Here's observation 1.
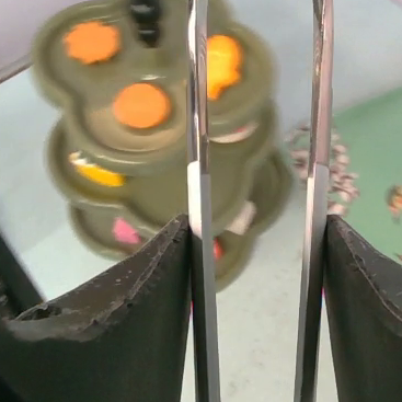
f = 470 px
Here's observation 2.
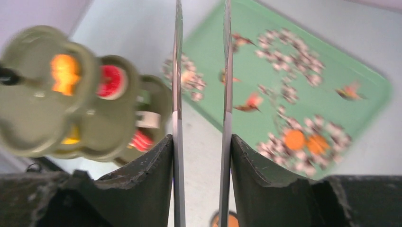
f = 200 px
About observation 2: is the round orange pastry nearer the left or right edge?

right

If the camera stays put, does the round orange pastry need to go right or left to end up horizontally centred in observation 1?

right

